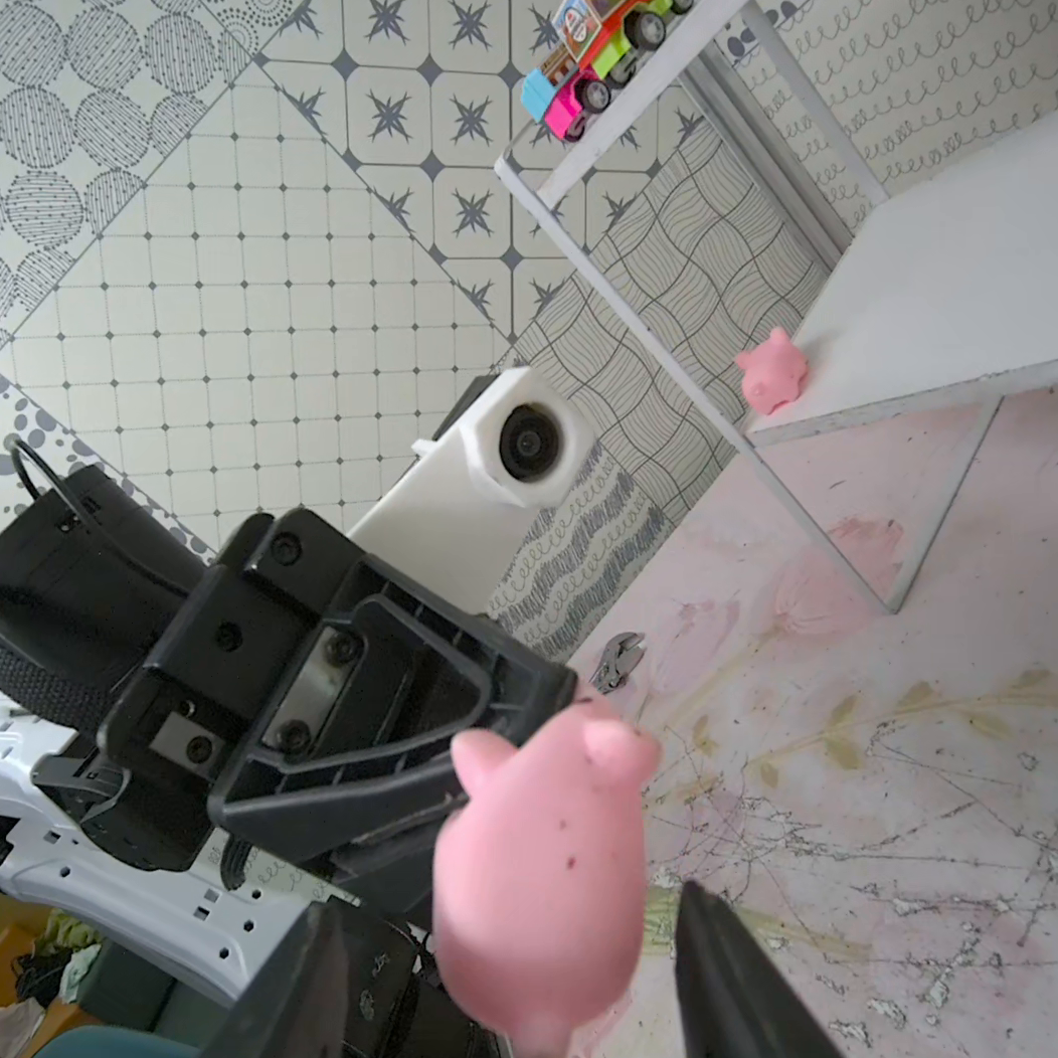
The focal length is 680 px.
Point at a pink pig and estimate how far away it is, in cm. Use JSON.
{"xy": [543, 849], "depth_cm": 8.9}
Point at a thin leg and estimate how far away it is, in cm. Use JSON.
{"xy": [516, 182], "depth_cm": 34.5}
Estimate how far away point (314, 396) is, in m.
0.68
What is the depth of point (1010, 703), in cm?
35.2
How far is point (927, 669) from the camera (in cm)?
40.2
